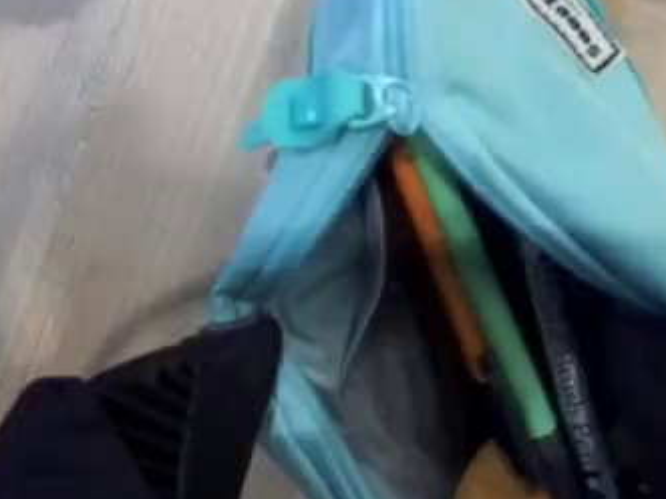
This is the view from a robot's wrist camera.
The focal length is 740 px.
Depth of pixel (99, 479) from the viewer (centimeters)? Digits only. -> 14.6
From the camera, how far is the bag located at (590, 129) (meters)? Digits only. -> 0.185
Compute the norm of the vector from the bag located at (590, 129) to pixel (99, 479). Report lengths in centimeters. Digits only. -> 13.9
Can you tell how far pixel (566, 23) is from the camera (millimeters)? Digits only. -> 197
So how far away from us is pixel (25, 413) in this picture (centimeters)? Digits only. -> 16.7
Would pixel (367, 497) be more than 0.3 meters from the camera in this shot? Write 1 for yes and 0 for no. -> 0
